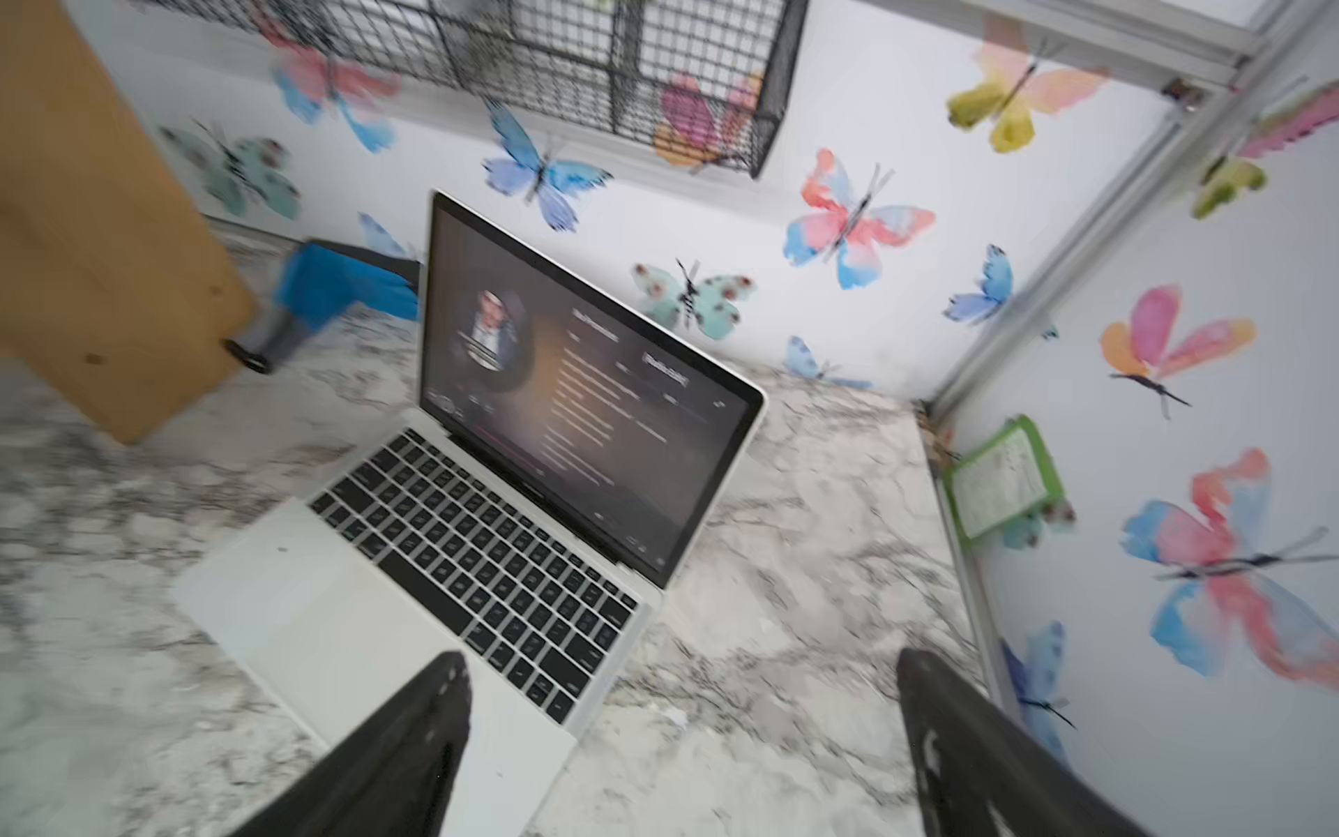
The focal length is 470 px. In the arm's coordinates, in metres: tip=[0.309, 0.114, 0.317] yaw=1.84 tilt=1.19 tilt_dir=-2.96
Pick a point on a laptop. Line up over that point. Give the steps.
Laptop: at (495, 536)
Spot straight below the gripper: (584, 802)
Offset right in the image ≈ -0.100 m
Offset up in the image ≈ 0.172 m
Image right, in the arm's axes = (cos(yaw), sin(yaw)) = (cos(1.84), sin(1.84)) = (-0.266, 0.964)
Image up, in the arm's axes = (-sin(yaw), cos(yaw)) = (-0.964, -0.266)
Move = offset right * image right + offset up * image up = -0.100 * (-0.266, 0.964) + 0.172 * (-0.964, -0.266) = (-0.139, -0.142) m
Target = tip + move = (0.309, 0.114) + (-0.139, -0.142) = (0.170, -0.028) m
Length of the move = sqrt((-0.139)^2 + (-0.142)^2) = 0.199 m
Lined up before moving (within 0.02 m)? 0.199 >= 0.02, so no
